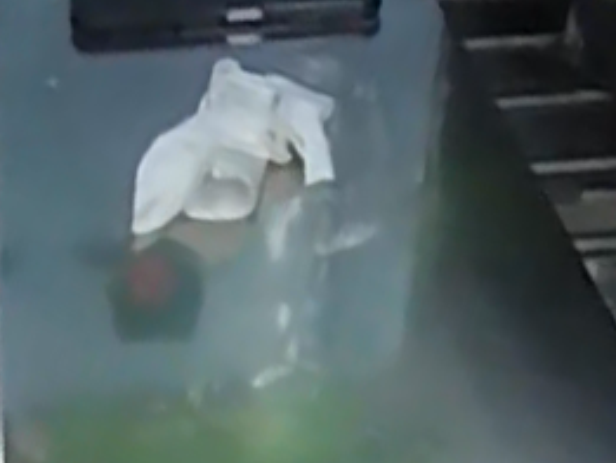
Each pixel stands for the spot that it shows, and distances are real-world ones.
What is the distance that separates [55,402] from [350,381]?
0.23 m

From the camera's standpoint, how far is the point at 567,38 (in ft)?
2.81

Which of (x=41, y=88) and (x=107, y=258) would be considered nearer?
(x=41, y=88)

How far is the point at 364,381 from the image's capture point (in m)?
1.09

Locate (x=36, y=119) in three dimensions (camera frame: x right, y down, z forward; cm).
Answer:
(-14.3, -5.9, 73.0)

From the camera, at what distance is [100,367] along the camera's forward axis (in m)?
1.01

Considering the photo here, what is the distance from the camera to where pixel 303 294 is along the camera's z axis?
3.366 feet

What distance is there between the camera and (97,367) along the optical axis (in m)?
1.01

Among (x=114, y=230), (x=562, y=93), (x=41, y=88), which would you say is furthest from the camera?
(x=114, y=230)

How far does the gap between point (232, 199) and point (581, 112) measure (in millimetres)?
283

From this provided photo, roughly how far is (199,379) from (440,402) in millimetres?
188

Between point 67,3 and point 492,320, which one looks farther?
point 492,320

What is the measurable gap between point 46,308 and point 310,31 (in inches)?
11.88

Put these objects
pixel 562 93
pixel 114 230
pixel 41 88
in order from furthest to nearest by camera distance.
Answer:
pixel 114 230, pixel 562 93, pixel 41 88

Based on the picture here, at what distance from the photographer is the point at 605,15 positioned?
84.1 centimetres

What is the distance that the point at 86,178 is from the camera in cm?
73.4

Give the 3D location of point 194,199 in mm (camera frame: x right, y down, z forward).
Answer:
(-52, -15, 636)

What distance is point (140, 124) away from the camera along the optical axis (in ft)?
2.40

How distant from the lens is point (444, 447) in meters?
1.05

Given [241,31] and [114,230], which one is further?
[114,230]

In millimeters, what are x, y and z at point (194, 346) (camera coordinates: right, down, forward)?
(-78, 78, 955)

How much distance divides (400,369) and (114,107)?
406 millimetres

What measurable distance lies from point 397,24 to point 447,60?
0.04m
